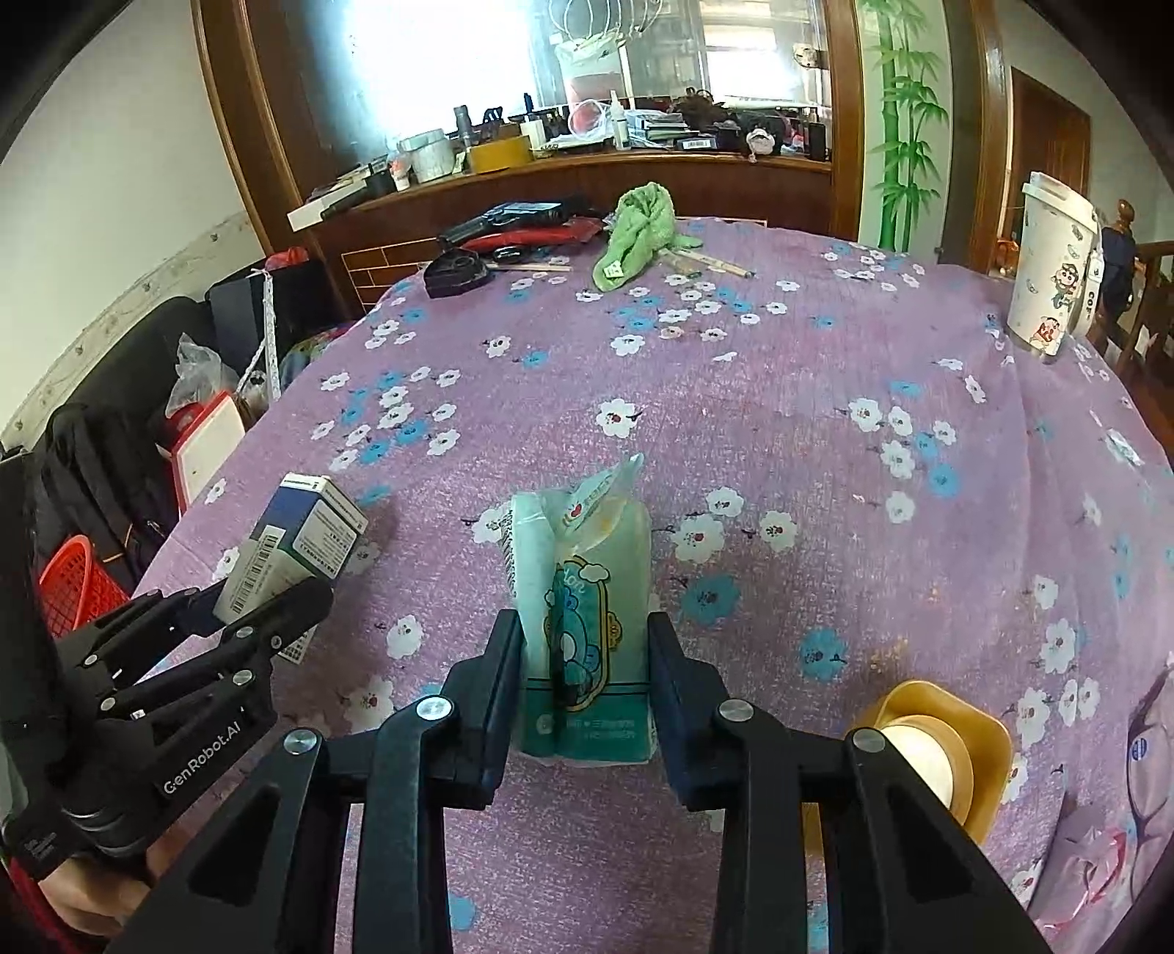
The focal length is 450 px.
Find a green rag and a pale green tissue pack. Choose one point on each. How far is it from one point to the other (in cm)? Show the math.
Green rag: at (646, 220), depth ≈ 36.8 cm
Pale green tissue pack: at (577, 548), depth ≈ 11.5 cm
Gap in the image plane ≈ 29.4 cm
Depth gap = 36.8 − 11.5 = 25.3 cm
Straight-line distance = √(gap in the image plane² + depth gap²) = √(29.4² + 25.3²) = 38.8 cm
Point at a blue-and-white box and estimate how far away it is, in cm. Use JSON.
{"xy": [307, 531], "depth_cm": 16.1}
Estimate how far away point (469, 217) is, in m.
0.69
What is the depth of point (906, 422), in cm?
21.7
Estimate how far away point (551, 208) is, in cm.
39.7
